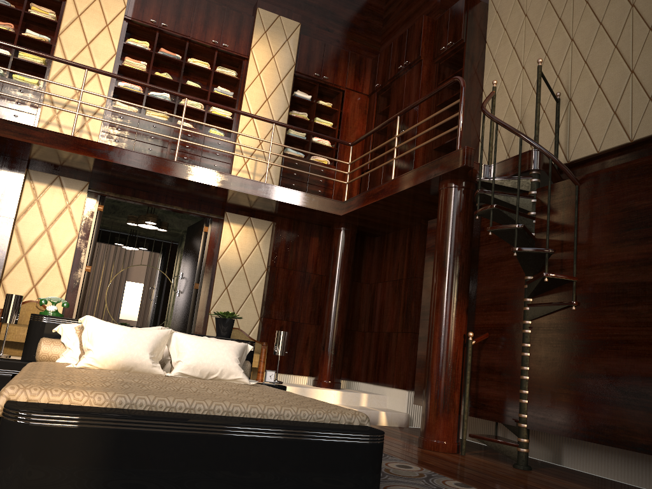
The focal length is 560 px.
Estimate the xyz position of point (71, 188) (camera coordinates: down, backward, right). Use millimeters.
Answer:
(-586, -5942, -2677)

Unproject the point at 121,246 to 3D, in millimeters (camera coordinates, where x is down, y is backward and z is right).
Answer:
(22, -7906, -2857)

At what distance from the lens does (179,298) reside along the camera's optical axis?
6963mm

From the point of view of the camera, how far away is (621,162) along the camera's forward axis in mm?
4491

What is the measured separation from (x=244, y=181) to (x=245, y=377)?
2.98 metres

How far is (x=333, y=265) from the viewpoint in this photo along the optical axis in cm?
665

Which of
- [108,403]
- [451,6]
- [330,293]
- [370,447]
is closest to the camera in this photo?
[108,403]

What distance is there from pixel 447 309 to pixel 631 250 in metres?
1.47

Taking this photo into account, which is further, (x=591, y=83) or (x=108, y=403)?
(x=591, y=83)

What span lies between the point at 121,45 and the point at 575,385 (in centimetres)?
582

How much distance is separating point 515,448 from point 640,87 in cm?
289

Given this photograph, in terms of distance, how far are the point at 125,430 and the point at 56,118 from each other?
5.08 metres

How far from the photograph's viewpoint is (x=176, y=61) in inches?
268

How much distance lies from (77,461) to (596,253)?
10.8 ft

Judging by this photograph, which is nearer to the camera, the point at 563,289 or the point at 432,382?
the point at 563,289

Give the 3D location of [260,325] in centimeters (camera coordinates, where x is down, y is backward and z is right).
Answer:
(94, -655, -76)

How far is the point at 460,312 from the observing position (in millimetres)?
4552

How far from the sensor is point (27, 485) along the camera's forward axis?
1.70 m

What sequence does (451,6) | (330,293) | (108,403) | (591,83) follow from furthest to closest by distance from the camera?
(451,6) > (330,293) > (591,83) > (108,403)

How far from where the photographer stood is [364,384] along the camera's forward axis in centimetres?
686

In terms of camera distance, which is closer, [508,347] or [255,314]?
[508,347]

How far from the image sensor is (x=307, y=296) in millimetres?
6804

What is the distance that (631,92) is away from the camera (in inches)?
174
